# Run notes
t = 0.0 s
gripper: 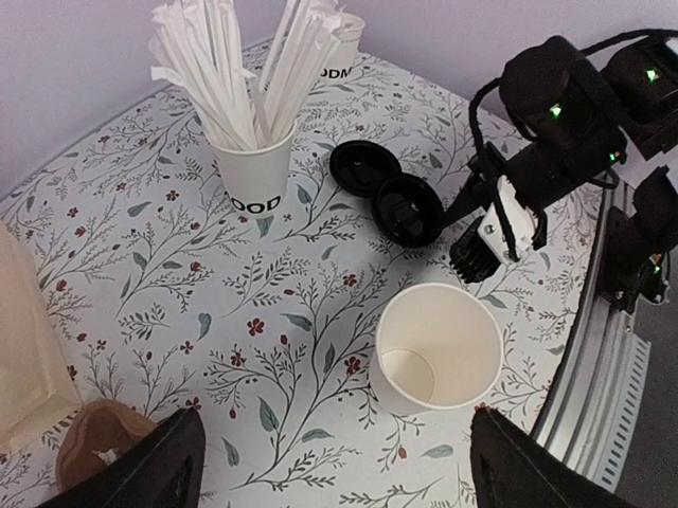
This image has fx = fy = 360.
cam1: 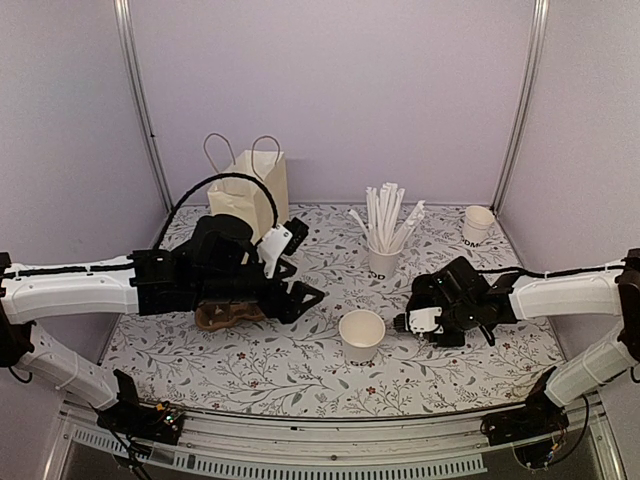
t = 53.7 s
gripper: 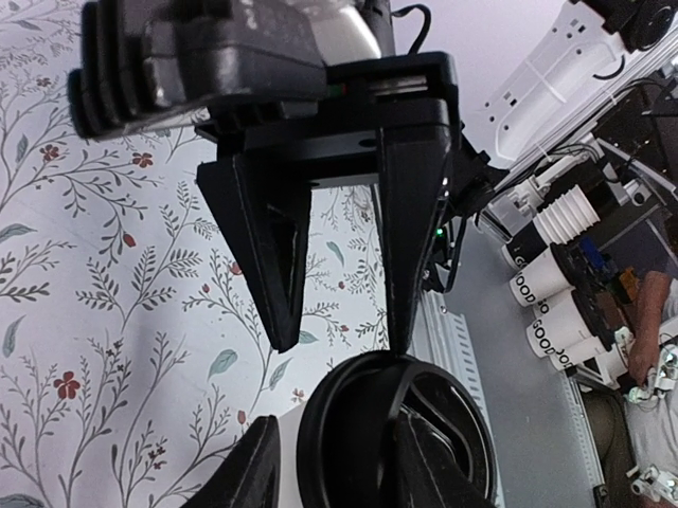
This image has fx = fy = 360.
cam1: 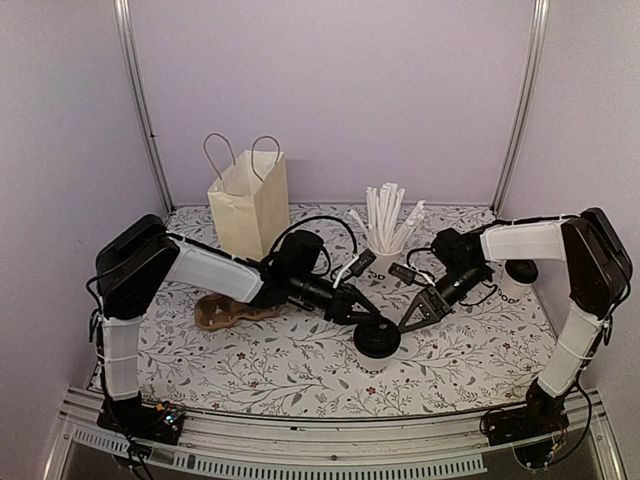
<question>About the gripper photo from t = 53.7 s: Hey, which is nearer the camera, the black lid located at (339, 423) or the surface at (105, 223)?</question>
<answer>the black lid located at (339, 423)</answer>
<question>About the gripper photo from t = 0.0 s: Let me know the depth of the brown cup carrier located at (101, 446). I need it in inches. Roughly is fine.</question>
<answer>9 inches</answer>
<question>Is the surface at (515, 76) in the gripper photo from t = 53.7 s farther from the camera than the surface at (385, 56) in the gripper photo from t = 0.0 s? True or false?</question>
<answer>false</answer>
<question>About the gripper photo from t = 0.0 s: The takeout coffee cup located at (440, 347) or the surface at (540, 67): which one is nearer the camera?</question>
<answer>the surface at (540, 67)</answer>
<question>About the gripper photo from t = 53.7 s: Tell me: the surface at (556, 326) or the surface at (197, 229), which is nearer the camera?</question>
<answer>the surface at (197, 229)</answer>
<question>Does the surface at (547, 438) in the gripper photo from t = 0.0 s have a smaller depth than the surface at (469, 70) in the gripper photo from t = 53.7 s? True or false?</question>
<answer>true</answer>
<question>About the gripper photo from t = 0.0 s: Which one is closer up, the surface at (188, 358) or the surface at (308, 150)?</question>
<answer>the surface at (188, 358)</answer>
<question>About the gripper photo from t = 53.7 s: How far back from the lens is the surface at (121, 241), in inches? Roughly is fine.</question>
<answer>8 inches</answer>
